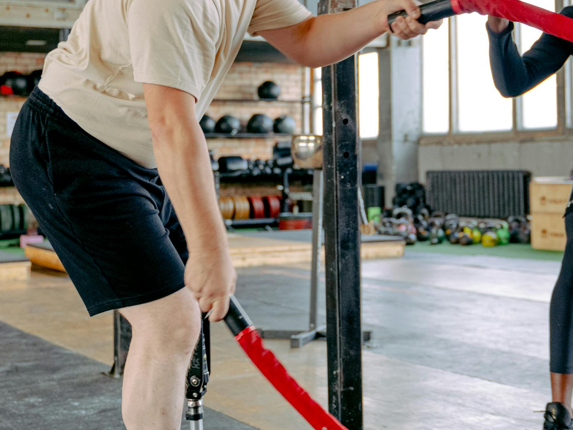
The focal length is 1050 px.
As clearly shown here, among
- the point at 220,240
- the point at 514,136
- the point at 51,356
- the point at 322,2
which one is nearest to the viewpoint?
the point at 220,240

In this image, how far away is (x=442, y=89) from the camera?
15630mm

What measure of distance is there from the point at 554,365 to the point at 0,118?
12.7 m

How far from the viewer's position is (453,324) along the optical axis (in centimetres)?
590

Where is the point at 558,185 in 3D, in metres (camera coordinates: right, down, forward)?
(2.84, -0.30, 10.74)

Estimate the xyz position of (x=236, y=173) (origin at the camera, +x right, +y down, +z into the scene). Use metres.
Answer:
(-0.67, -0.58, 14.87)

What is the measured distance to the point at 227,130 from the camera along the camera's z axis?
15.2 meters

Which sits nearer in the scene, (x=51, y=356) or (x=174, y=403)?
(x=174, y=403)

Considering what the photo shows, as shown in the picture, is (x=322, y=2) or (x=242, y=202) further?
(x=242, y=202)

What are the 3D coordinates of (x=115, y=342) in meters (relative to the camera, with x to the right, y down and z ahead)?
(-0.70, 0.53, 4.58)

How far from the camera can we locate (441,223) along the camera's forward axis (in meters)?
13.3

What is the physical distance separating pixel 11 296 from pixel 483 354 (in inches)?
159

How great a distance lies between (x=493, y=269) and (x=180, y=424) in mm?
6952

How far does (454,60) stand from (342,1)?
12.4 meters

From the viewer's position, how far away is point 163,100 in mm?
2101

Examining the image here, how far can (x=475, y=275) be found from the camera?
28.2 feet

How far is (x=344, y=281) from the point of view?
3034 millimetres

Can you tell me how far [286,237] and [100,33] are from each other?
31.2 feet

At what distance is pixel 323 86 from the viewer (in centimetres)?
312

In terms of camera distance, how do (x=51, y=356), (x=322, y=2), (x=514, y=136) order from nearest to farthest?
(x=322, y=2) → (x=51, y=356) → (x=514, y=136)

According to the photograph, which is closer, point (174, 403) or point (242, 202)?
point (174, 403)

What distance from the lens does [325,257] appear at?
296cm

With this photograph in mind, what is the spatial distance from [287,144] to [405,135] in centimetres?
183
